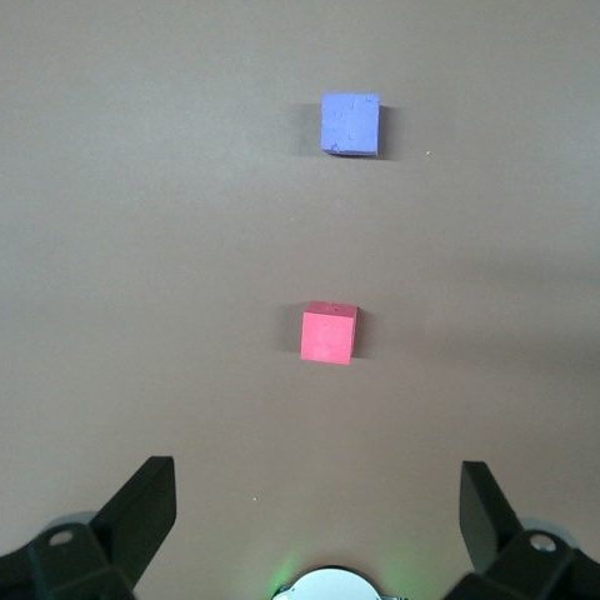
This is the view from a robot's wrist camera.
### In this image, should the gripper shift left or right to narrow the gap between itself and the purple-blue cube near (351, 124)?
Right.

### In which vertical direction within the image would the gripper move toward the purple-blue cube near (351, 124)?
Up.

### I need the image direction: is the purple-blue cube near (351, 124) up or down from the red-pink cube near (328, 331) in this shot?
Up.

